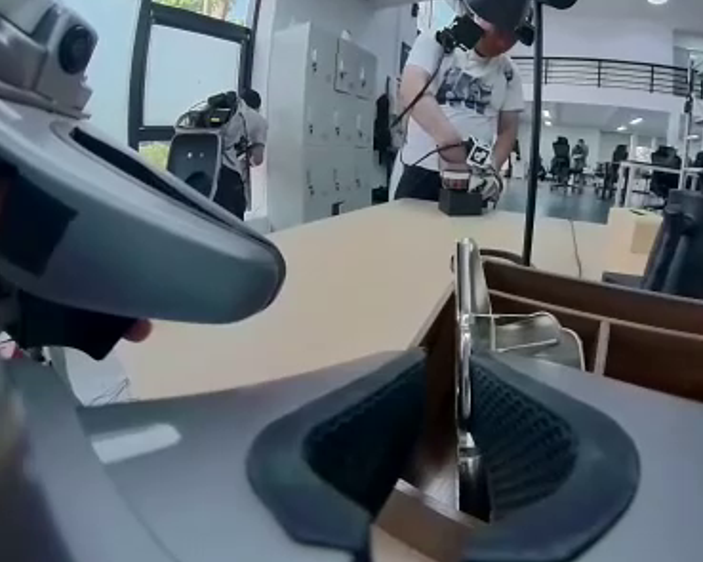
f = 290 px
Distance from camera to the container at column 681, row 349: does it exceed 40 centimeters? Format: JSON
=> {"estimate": false}
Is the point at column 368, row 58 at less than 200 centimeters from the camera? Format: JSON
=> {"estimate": false}
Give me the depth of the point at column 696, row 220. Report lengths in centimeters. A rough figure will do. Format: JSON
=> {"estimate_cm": 28}
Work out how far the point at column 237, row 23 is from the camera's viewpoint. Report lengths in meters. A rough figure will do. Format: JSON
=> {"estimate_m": 3.42}
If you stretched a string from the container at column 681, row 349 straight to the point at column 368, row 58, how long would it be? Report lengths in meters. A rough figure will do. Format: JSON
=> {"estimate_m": 5.12}
